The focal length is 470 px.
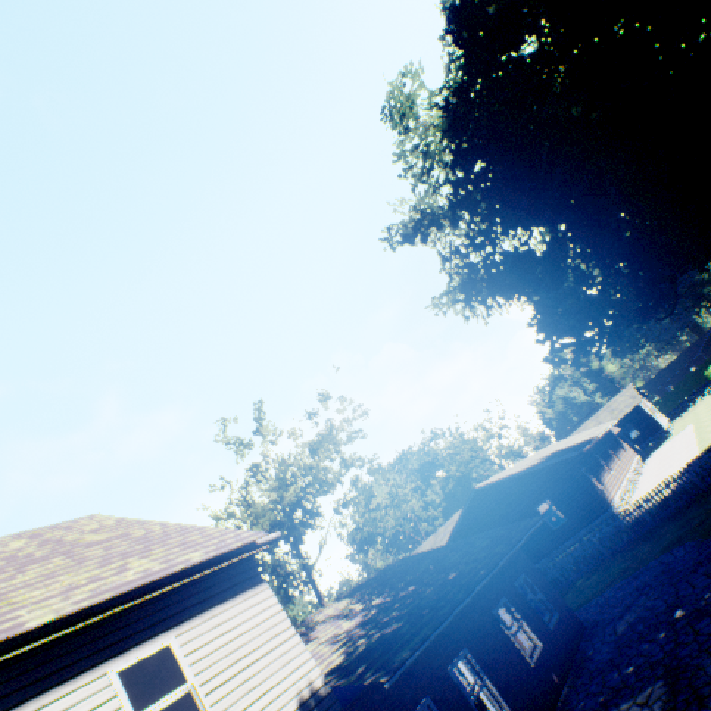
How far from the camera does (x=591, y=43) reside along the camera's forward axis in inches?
845

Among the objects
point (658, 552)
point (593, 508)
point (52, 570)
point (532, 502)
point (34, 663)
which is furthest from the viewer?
point (532, 502)

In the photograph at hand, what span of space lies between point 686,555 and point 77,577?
16.2m

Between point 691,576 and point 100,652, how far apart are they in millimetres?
14034

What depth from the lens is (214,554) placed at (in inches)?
340

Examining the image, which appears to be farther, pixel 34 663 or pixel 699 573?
pixel 699 573

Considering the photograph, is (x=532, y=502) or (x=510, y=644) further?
(x=532, y=502)

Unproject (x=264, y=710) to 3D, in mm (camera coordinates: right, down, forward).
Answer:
(-1448, 5706, 7188)

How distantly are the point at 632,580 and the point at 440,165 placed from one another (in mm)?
27846

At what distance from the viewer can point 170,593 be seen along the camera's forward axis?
25.7 feet

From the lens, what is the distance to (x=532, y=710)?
10.4 m

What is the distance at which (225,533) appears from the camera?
10035 millimetres

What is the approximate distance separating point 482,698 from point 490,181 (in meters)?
24.6

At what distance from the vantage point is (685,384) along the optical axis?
241ft

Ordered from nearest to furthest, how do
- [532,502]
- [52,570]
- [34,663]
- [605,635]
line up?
[34,663] → [52,570] → [605,635] → [532,502]

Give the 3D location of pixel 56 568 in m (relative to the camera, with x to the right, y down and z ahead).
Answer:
(-5.51, 3.99, 8.75)

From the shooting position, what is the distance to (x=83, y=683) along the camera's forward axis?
6237 mm

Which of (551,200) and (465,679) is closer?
(465,679)

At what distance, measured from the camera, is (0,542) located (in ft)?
37.4

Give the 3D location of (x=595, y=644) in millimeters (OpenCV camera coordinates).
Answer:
(6998, 8392, 12653)

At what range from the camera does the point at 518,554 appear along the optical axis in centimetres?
1550

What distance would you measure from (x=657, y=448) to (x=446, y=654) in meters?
45.5

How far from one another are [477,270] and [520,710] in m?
25.6
